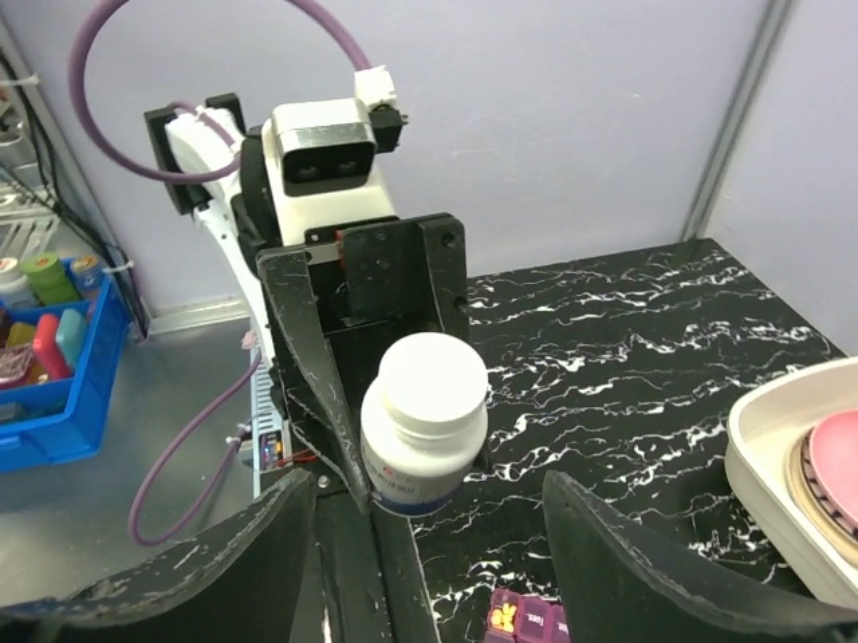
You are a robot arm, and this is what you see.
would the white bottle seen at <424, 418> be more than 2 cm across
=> yes
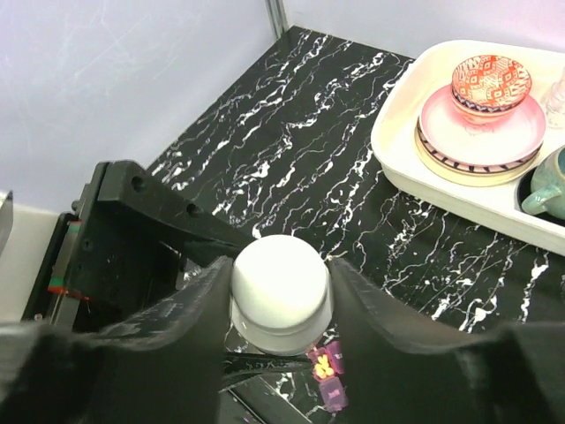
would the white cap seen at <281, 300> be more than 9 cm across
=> no
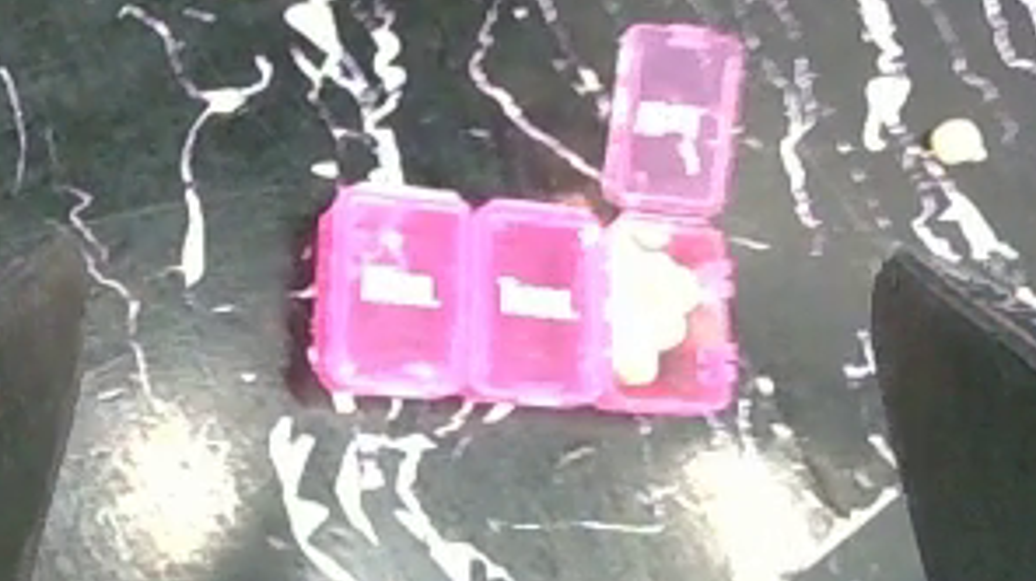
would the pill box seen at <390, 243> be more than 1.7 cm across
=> yes
